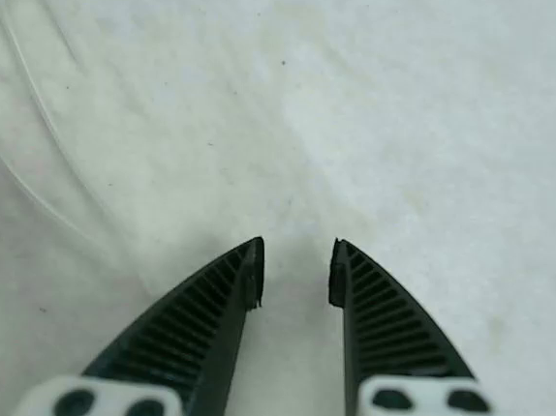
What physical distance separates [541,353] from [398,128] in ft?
0.28

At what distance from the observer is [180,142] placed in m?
0.15

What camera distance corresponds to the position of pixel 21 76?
160 mm

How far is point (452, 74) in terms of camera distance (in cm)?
14.8

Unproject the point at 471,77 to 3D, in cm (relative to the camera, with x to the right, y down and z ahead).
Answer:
(6.6, -4.5, 14.8)

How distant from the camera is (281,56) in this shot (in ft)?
0.51

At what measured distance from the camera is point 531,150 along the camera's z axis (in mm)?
143

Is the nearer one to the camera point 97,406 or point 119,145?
point 97,406

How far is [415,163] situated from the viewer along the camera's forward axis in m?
0.15

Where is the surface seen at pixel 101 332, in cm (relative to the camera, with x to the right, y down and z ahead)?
(-5.9, 4.2, 14.9)

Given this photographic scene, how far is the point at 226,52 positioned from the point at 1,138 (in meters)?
0.09

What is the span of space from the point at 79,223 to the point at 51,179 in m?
0.02

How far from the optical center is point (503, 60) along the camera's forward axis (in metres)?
0.15

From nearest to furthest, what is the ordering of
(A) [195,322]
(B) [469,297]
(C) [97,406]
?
(C) [97,406]
(A) [195,322]
(B) [469,297]

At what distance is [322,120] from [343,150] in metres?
0.01

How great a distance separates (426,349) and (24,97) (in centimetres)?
15.6

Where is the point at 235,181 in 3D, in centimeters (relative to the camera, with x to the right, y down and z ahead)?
(-1.5, -0.9, 15.1)

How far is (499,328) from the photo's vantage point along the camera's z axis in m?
0.14

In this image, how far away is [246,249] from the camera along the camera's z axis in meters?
0.13

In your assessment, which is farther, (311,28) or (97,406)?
(311,28)

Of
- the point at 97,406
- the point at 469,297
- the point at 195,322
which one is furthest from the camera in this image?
the point at 469,297
